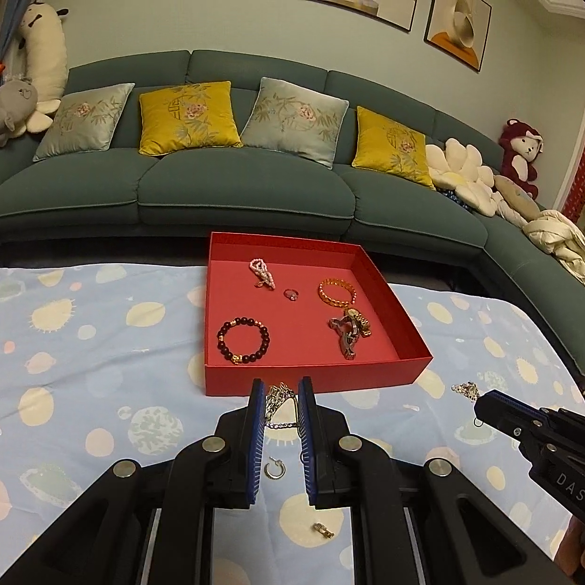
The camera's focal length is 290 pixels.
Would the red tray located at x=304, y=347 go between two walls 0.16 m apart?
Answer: no
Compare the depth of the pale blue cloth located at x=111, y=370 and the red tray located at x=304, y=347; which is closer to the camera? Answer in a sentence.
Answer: Comparing the pale blue cloth located at x=111, y=370 and the red tray located at x=304, y=347, the smaller distance from the camera belongs to the pale blue cloth.
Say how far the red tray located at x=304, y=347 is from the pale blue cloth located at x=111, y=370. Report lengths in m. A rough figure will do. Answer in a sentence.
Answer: A string stretched from the red tray located at x=304, y=347 to the pale blue cloth located at x=111, y=370 would measure 0.22 m.
